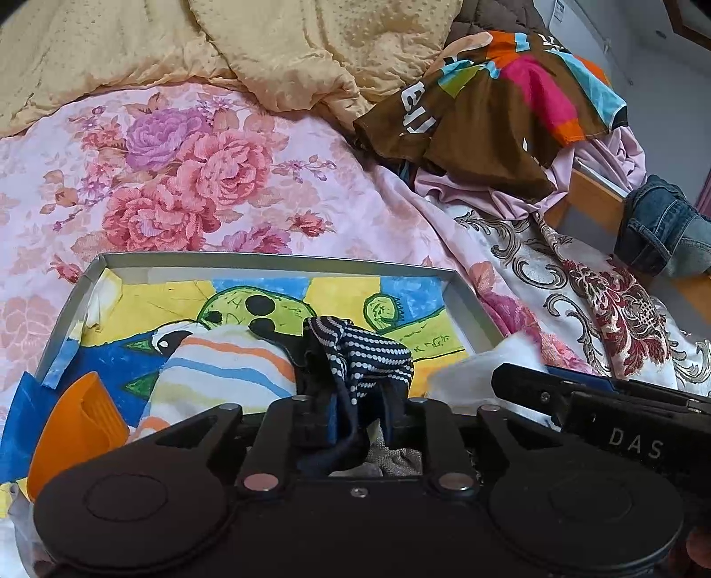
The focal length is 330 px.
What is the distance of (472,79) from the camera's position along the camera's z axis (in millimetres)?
435

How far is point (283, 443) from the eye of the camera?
0.244 ft

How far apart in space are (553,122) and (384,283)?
37.3 centimetres

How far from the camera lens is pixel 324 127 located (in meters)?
0.51

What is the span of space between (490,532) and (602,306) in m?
0.37

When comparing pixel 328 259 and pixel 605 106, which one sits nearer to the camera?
pixel 328 259

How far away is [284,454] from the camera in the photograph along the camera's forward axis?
0.229 feet

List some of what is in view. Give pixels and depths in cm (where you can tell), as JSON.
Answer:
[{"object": "floral bedspread", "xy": [177, 178], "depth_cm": 36.4}, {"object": "striped cloth", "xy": [222, 369]}, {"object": "shallow grey tray", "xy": [266, 260], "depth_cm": 29.1}, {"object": "navy dotted sock", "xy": [360, 356], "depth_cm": 14.7}]

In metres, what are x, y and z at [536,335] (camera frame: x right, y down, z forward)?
(0.175, 0.028, 0.298)

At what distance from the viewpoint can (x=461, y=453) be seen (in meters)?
0.07

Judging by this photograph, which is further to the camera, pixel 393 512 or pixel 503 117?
pixel 503 117

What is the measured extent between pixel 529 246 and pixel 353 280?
0.842ft

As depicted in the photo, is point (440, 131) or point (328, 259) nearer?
point (328, 259)

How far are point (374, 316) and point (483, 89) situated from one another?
0.41 metres

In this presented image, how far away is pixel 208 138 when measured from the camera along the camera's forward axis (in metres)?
0.40

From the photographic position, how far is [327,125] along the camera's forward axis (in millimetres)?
516

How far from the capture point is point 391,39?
507 millimetres

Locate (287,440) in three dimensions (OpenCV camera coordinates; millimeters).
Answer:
(-18, 33, 76)
